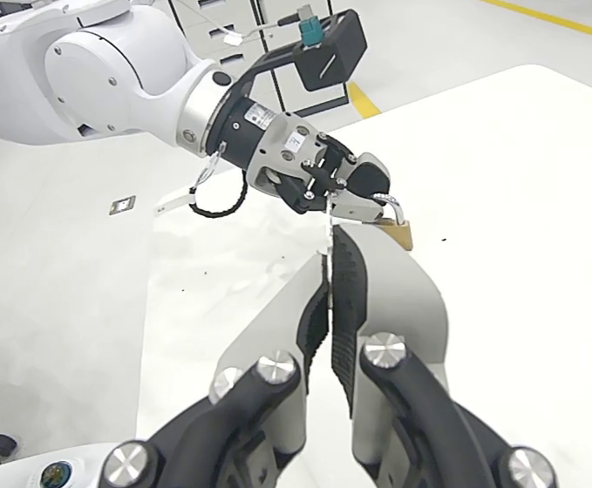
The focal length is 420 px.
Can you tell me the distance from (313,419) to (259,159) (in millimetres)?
203

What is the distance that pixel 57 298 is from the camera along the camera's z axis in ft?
6.54

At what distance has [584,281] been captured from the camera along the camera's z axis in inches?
12.17

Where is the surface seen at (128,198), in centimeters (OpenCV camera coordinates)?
(-98.6, -28.9, 254.8)

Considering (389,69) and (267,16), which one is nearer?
(267,16)

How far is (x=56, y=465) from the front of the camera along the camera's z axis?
0.72 meters

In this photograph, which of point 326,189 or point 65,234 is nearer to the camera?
point 326,189

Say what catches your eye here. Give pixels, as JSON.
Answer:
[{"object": "key", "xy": [330, 216]}, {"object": "padlock", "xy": [400, 233]}]

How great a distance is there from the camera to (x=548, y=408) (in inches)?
9.85

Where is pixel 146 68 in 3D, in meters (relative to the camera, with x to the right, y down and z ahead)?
(-0.112, -0.137, 0.324)

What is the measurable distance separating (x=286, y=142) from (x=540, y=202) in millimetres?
248

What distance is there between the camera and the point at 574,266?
322mm

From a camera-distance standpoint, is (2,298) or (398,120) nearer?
(398,120)

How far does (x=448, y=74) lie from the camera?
2492mm

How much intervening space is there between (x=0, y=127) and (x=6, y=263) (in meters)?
2.48

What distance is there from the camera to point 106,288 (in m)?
1.94

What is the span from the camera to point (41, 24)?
0.31 m

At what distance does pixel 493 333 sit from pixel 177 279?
12.70 inches
